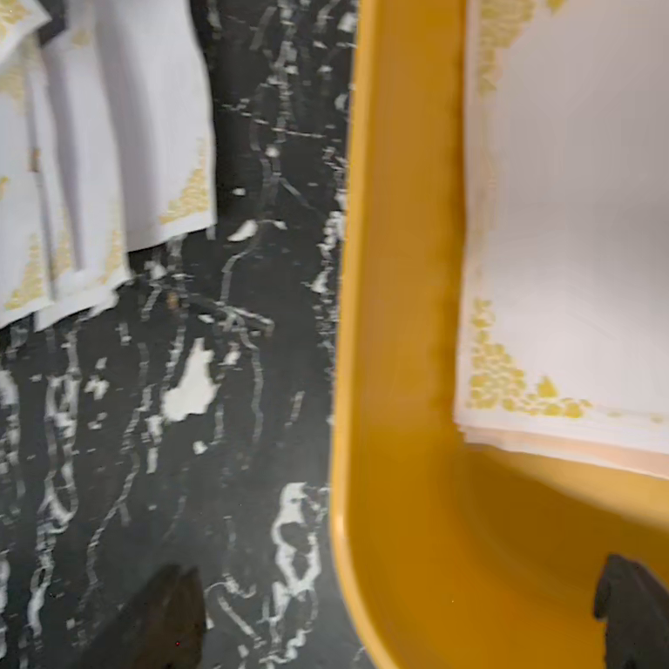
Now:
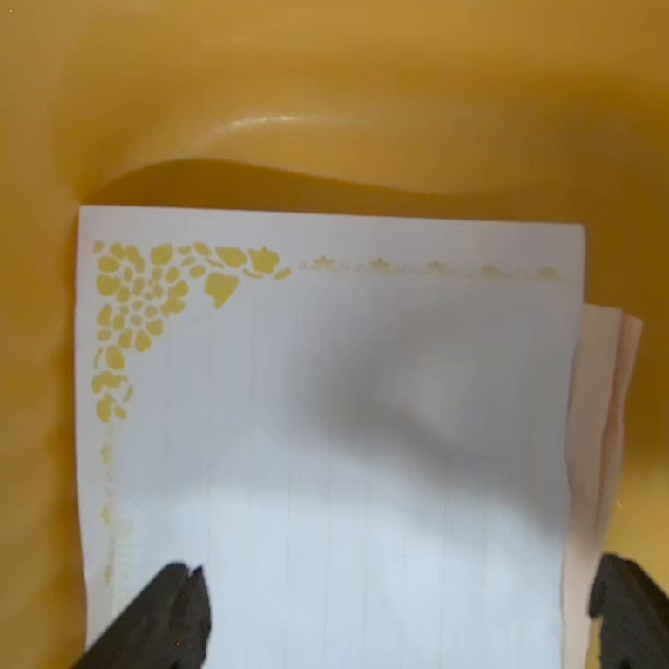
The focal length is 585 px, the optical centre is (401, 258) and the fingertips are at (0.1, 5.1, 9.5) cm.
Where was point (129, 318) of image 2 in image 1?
[498, 29]
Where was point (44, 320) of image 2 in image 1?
[452, 30]
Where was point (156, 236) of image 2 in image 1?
out of view
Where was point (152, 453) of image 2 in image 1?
[514, 109]
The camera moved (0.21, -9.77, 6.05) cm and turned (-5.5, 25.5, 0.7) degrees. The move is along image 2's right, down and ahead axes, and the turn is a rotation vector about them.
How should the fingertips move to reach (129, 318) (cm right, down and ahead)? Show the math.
Same point in image 1: (498, 29)
Lens distortion: small, but non-square pixels can throw off triangulation
Estimated depth ≈ 11.7 cm
Right of the camera = (x − centre x) × depth / focal length = (129 − 401) × 11.7 / 585 = -5.4 cm
Down from the camera = (y − centre y) × depth / focal length = (318 − 258) × 11.7 / 585 = 1.2 cm
From the fingertips = (right, down, depth) − fingertips = (-5.4, 1.2, 11.7) − (0.1, 5.1, 9.5) = (-5.5, -3.9, 2.2) cm
Would closing now pinch that exact spot? no
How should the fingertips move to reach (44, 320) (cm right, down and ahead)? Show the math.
Same point in image 1: (452, 30)
Lens distortion: small, but non-square pixels can throw off triangulation
Estimated depth ≈ 11.1 cm
Right of the camera = (x − centre x) × depth / focal length = (44 − 401) × 11.1 / 585 = -6.8 cm
Down from the camera = (y − centre y) × depth / focal length = (320 − 258) × 11.1 / 585 = 1.2 cm
From the fingertips = (right, down, depth) − fingertips = (-6.8, 1.2, 11.1) − (0.1, 5.1, 9.5) = (-6.9, -3.9, 1.6) cm
Would closing now pinch that exact spot? no
